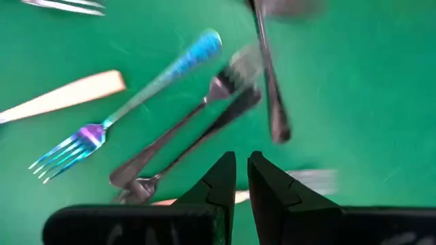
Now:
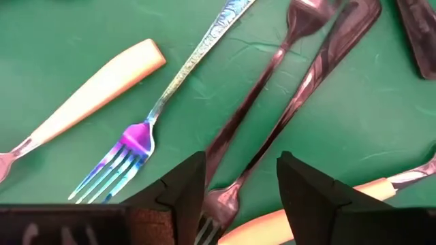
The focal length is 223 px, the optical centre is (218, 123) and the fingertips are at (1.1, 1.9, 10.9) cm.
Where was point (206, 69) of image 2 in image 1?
[152, 101]
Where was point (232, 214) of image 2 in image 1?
[149, 195]
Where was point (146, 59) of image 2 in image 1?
[111, 86]
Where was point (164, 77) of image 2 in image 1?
[122, 96]
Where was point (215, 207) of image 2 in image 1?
[138, 190]
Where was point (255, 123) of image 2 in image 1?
[175, 144]
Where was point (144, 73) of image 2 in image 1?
[107, 94]
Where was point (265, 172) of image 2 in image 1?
[175, 172]
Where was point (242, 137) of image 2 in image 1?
[165, 150]
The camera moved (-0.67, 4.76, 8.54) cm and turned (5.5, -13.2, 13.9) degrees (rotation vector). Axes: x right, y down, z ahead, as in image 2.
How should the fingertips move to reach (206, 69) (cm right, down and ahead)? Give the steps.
Match in image 1: (152, 101)
Lens distortion: small
Corrected for the turn = (152, 101) rotated by (-5.5, 13.2, -13.9) degrees = (204, 133)
Disparity in y = 133 - 69 = 64 px
Pixels from centre = 133 - 123 = 10 px
Depth = (focal length * move down - pixels from centre * move ahead) / disparity = (223 * 4.76 - 10 * 8.54) / 64 = (1061.48 - 85.4) / 64 = 976.08 / 64 = 15.3 cm
Right of the camera = (x - centre x) * depth / focal length = (206 - 218) * 15.3 / 223 = -0.8 cm
Down from the camera = (y - centre y) * depth / focal length = (69 - 123) * 15.3 / 223 = -3.7 cm
Offset = (right, down, depth) - fingertips = (-0.8, -3.7, 15.3) - (1.1, 1.9, 10.9) = (-1.9, -5.6, 4.4) cm
Would the fingertips close on that exact spot? no
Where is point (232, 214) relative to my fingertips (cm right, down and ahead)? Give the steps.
Match in image 1: (149, 195)
Lens distortion: small
Corrected for the turn = (149, 195) rotated by (-5.5, 13.2, -13.9) degrees = (222, 225)
Disparity in y = 225 - 214 = 11 px
Pixels from centre = 225 - 123 = 102 px
Depth = (focal length * move down - pixels from centre * move ahead) / disparity = (223 * 4.76 - 102 * 8.54) / 11 = (1061.48 - 871.08) / 11 = 190.4 / 11 = 17.3 cm
Right of the camera = (x - centre x) * depth / focal length = (232 - 218) * 17.3 / 223 = 1.1 cm
Down from the camera = (y - centre y) * depth / focal length = (214 - 123) * 17.3 / 223 = 7.1 cm
Offset = (right, down, depth) - fingertips = (1.1, 7.1, 17.3) - (1.1, 1.9, 10.9) = (0.0, 5.2, 6.4) cm
Would the fingertips close on that exact spot? no
